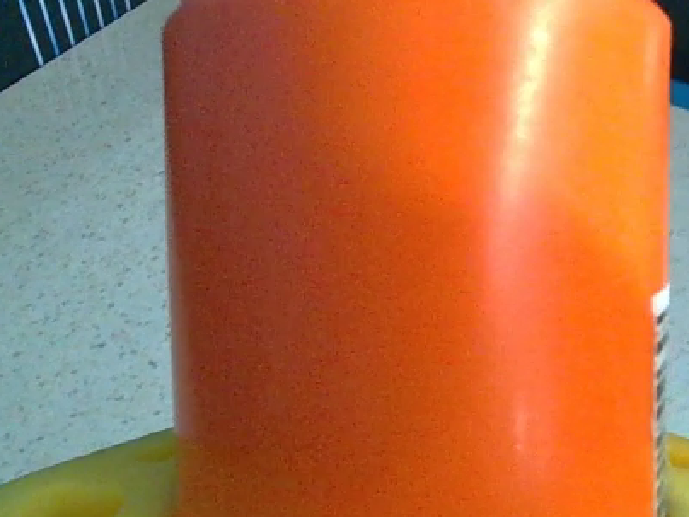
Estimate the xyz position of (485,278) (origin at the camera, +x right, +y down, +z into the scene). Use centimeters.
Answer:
(1.0, 0.1, 4.7)

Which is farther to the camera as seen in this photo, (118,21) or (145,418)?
(118,21)

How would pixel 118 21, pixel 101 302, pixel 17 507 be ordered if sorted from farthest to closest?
pixel 118 21 → pixel 101 302 → pixel 17 507

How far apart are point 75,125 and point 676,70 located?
543mm

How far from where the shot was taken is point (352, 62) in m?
0.05

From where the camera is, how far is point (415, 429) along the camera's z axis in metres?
0.05

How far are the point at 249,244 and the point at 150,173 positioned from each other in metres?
0.45

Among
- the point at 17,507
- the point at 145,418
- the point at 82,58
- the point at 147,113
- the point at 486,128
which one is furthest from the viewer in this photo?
the point at 82,58

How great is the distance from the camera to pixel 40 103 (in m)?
0.53

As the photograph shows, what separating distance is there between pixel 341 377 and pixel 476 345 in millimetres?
10

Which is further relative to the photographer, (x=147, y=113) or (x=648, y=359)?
(x=147, y=113)

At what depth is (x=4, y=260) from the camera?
422mm

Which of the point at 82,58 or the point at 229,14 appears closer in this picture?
the point at 229,14

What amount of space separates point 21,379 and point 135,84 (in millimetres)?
275

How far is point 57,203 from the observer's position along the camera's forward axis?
0.46m

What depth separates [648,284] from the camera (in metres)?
0.05

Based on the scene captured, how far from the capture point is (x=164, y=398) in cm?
36.4

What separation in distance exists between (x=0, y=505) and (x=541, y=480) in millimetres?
53

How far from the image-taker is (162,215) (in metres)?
0.45

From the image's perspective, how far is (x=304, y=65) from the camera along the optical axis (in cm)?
4.7

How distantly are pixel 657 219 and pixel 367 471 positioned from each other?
1.25 inches

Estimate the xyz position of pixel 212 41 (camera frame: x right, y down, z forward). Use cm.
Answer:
(-1.0, -1.7, 5.1)

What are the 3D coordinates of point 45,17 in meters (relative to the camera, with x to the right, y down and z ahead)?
(-0.240, -0.194, 0.545)
